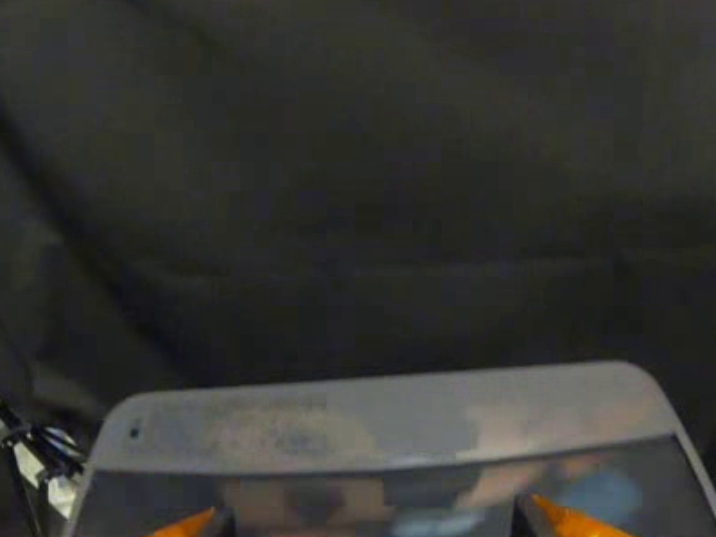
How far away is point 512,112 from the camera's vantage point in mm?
551

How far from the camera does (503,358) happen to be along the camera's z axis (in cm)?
74.5

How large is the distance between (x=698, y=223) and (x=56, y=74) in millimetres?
754

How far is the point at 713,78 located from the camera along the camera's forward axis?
519 millimetres

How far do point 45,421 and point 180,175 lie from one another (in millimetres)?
476

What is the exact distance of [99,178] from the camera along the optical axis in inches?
23.89

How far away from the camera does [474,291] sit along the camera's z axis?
2.224ft

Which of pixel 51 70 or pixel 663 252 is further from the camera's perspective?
pixel 663 252

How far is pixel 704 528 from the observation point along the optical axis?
0.251m

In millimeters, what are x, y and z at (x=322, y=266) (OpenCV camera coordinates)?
(-41, -3, 661)

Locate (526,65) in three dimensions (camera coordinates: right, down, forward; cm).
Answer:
(16.1, -22.6, 52.2)

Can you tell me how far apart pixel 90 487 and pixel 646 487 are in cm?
33.1

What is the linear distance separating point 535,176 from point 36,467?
0.879 m

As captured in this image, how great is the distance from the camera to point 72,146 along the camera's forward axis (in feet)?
1.911

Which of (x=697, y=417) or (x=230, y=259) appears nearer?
(x=230, y=259)

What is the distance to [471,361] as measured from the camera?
74.6 centimetres

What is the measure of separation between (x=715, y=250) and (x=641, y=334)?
0.550ft

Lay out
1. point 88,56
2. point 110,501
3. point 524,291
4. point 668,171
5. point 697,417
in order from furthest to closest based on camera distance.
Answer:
point 697,417 > point 524,291 > point 668,171 > point 88,56 > point 110,501

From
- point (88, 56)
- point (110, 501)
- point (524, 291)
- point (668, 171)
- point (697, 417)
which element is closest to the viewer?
point (110, 501)

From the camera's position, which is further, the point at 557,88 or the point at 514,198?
the point at 514,198

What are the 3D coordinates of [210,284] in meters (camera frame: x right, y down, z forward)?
(-0.174, 0.021, 0.680)

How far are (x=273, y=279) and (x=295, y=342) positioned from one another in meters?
0.108

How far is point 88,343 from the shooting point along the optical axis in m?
0.741
